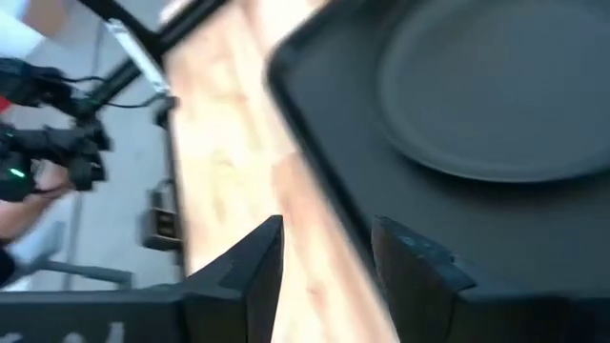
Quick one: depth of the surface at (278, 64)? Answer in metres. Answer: 0.452 m.
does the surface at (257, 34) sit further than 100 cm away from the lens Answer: Nope.
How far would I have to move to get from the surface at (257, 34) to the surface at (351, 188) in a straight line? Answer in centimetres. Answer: 35.1 cm.
